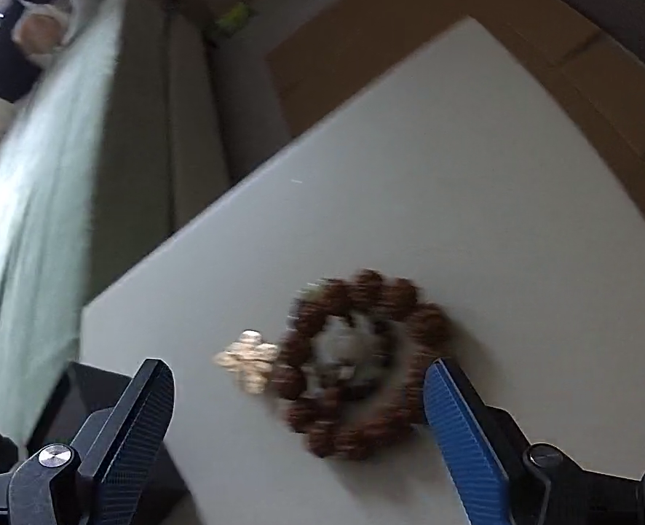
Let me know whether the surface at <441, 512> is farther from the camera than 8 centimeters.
Yep

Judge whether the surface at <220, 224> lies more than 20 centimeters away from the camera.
Yep

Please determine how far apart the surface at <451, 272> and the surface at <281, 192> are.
Approximately 13.6 centimeters

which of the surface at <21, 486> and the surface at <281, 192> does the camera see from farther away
The surface at <281, 192>

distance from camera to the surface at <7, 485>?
Approximately 6.2 centimeters

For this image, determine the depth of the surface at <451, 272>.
Approximately 20.6 centimeters

